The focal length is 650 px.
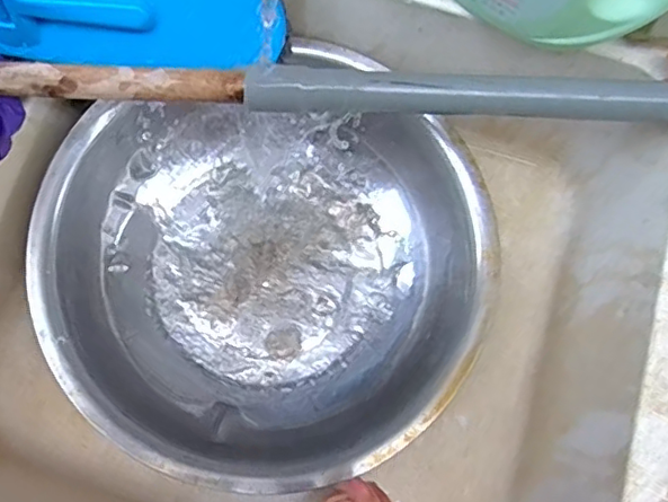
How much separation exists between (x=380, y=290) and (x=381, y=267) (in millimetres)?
24

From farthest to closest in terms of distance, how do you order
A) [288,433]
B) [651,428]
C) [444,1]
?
[288,433] → [444,1] → [651,428]

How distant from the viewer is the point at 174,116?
660mm

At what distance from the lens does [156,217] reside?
0.680m

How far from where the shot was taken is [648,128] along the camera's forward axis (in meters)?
0.586

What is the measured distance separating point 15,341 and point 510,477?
0.503m

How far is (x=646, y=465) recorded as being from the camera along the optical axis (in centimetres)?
47.2

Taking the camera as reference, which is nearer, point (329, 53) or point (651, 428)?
point (651, 428)

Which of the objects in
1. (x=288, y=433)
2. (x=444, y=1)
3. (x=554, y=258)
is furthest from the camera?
(x=554, y=258)

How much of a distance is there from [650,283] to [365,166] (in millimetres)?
307

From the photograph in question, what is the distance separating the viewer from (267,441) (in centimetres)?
61.9

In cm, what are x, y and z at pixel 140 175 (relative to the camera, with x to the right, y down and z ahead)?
(-20.3, -7.9, 66.0)

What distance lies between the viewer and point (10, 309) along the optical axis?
24.86 inches

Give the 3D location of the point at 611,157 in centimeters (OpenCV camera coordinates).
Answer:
(26.3, -9.0, 64.1)

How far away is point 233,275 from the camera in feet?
2.250

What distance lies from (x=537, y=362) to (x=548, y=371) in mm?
21

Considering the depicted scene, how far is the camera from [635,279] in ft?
1.782

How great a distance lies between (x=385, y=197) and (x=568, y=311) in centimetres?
21.6

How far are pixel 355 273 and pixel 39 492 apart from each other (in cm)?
37.3

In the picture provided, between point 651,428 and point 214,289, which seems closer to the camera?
point 651,428

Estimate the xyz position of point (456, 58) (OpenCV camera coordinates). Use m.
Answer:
(0.110, -0.174, 0.592)

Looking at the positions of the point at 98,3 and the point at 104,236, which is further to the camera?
the point at 104,236

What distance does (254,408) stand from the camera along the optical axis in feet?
2.115
